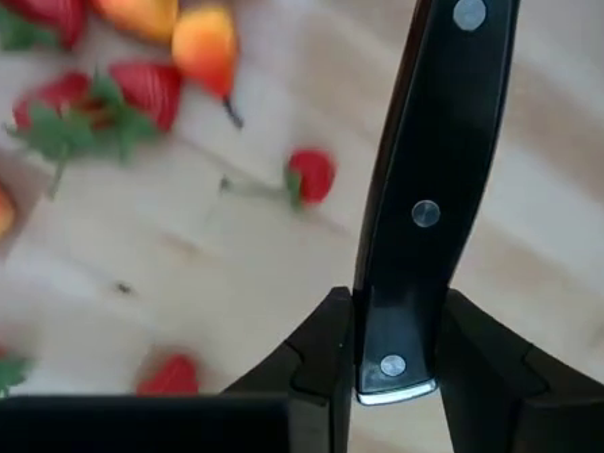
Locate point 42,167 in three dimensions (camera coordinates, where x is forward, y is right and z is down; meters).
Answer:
(0.207, -0.113, -0.026)

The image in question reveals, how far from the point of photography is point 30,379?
222 mm

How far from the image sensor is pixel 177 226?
0.216m

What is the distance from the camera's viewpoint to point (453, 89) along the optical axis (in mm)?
75

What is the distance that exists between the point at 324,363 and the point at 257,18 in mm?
181

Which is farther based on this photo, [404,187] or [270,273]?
[270,273]

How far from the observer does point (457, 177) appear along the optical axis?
80 millimetres

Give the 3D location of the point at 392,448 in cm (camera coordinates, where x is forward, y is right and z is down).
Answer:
(24.9, 5.3, 13.0)

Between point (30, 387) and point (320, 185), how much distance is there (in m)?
0.168

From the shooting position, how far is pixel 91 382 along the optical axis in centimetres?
22.5

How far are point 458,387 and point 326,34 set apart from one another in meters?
0.178

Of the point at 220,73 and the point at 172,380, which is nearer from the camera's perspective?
the point at 220,73

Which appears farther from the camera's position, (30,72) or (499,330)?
(30,72)

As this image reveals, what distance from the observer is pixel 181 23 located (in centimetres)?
17.7

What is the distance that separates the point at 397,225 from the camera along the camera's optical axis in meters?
0.083

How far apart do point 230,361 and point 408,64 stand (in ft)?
0.629

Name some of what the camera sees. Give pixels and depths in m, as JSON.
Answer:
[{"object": "black-handled knife", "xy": [427, 189], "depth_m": 0.081}]

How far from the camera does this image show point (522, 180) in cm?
22.9
